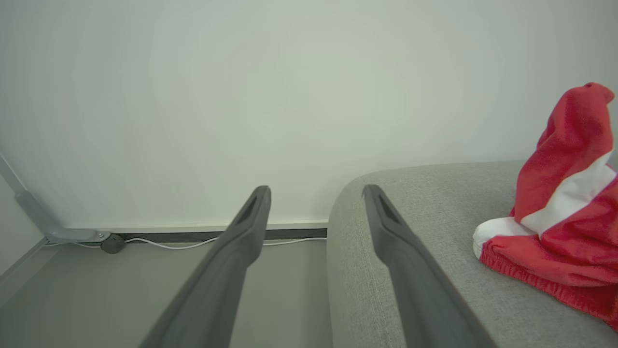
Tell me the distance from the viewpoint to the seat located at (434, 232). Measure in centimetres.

around 28.9 cm

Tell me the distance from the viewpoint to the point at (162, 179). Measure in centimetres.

around 64.3 cm

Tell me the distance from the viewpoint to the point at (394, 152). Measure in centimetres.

around 56.7 cm

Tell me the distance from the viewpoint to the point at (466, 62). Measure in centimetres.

around 45.1 cm

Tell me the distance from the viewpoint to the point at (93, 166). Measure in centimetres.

around 62.5 cm

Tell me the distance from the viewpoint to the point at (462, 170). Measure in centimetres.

around 40.5 cm

